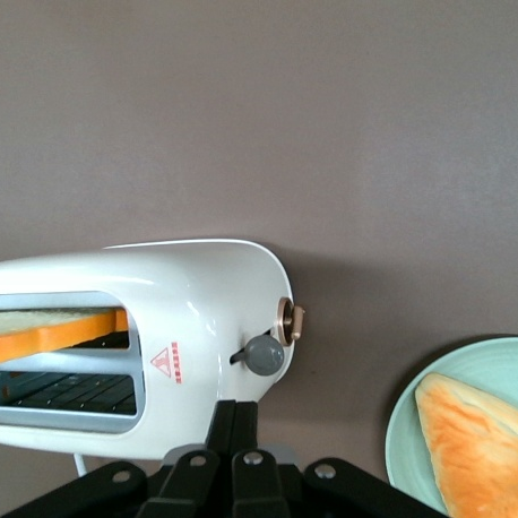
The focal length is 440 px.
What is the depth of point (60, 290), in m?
0.264
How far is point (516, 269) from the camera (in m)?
0.332
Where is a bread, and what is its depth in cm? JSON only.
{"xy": [493, 455], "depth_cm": 30.8}
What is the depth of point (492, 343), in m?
0.322
